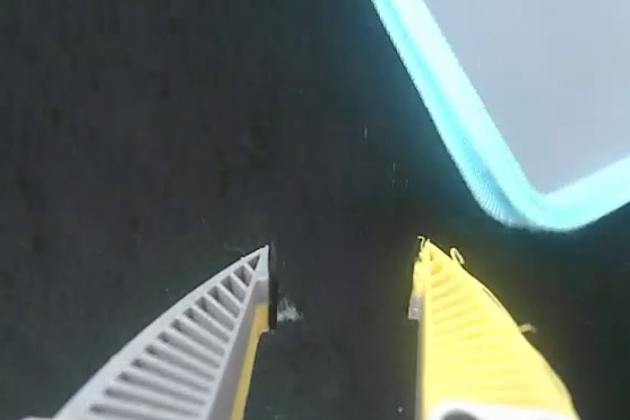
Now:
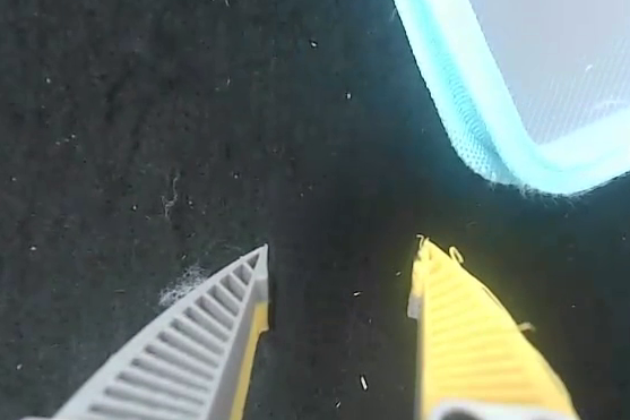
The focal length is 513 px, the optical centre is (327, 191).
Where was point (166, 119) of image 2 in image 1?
[265, 195]
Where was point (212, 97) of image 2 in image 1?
[297, 177]
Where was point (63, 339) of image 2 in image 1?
hidden
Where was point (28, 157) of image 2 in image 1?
[167, 228]
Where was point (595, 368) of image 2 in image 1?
[621, 383]
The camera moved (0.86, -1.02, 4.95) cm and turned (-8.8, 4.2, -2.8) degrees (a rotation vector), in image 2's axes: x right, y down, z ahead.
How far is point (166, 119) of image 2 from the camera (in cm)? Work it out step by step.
In image 1: (265, 195)
Lens distortion: small
Corrected for the turn = (265, 195) rotated by (8.8, -4.2, 2.8) degrees = (227, 111)
Disparity in x = 227 - 166 = 61 px
Pixels from centre = 227 - 327 = -100 px
Depth = (focal length * move right - pixels from centre * move ahead) / disparity = (513 * 0.86 - (-100) * 4.95) / 61 = (441.18 - (-495)) / 61 = 936.18 / 61 = 15.3 cm
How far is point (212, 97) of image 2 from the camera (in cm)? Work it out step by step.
In image 1: (297, 177)
Lens distortion: small
Corrected for the turn = (297, 177) rotated by (8.8, -4.2, 2.8) degrees = (261, 94)
Disparity in x = 261 - 212 = 49 px
Pixels from centre = 261 - 327 = -66 px
Depth = (focal length * move right - pixels from centre * move ahead) / disparity = (513 * 0.86 - (-66) * 4.95) / 49 = (441.18 - (-326.7)) / 49 = 767.88 / 49 = 15.7 cm
